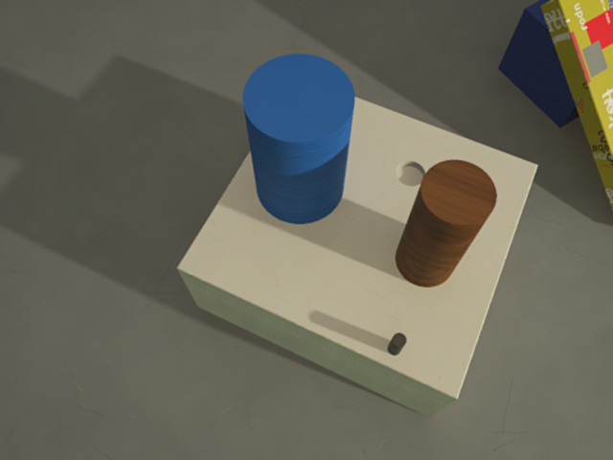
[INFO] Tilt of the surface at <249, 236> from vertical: 90 degrees
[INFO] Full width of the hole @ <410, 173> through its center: 0.6 in
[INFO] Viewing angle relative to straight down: 26 degrees
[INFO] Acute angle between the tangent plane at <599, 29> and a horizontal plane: 36 degrees
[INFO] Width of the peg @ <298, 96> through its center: 1.8 in
